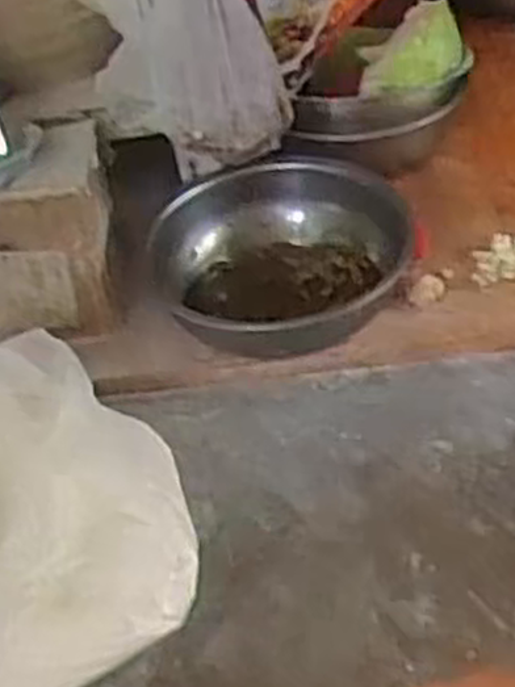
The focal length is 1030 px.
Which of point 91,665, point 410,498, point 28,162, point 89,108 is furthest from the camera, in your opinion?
point 89,108

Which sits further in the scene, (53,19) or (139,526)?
(53,19)

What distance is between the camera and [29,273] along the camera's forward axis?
85.4 cm

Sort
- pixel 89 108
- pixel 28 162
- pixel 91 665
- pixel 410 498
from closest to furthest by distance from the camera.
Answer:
1. pixel 91 665
2. pixel 410 498
3. pixel 28 162
4. pixel 89 108

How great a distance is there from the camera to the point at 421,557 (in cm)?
68.8

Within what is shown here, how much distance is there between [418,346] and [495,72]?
46.5 cm

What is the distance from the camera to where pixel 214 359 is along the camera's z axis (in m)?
0.864

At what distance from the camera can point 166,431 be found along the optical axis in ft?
2.684

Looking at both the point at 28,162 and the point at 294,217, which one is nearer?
the point at 28,162

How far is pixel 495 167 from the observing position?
3.442 feet

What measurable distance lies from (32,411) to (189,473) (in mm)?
124

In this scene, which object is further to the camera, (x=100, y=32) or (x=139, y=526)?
(x=100, y=32)

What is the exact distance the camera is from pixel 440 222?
959mm

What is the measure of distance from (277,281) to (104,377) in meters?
0.179

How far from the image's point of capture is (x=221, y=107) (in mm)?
818

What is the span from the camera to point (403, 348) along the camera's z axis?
0.854 m

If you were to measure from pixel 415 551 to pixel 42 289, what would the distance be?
377mm

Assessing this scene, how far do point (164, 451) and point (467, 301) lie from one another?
0.289 meters

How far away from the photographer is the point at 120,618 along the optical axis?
0.647 metres

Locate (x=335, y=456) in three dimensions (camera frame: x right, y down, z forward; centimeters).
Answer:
(5.9, 8.6, 77.4)

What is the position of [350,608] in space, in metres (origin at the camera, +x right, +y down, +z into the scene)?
(0.061, 0.176, 0.663)

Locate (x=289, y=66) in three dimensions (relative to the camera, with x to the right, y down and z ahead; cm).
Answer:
(2.9, -23.8, 93.3)

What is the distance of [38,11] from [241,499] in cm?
42.6
